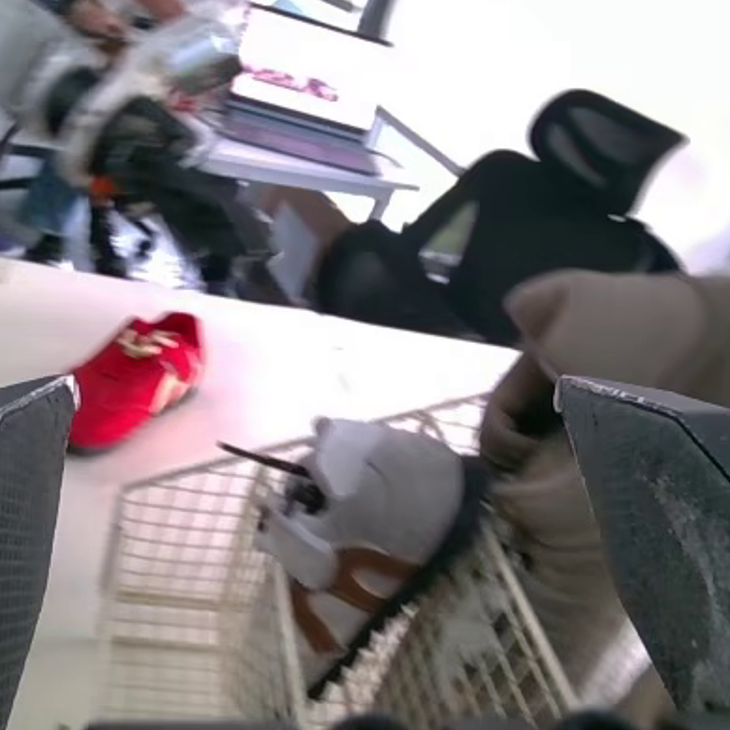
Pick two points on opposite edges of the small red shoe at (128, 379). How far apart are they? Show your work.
True size ≈ 6.6 cm
Edge pixels: (106, 346), (154, 416)
Apparent size = √((154 − 106)² + (416 − 346)²) = 85 px
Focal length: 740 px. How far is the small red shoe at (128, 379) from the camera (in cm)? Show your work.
Depth = focal length × true size ÷ apparent size = 740 × 6.6 ÷ 85 = 57.5 cm
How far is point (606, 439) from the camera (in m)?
0.09
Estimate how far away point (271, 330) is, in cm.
74.5
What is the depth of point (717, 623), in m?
0.07
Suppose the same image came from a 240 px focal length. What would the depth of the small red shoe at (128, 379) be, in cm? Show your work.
Depth = focal length × true size ÷ apparent size = 240 × 6.6 ÷ 85 = 18.6 cm
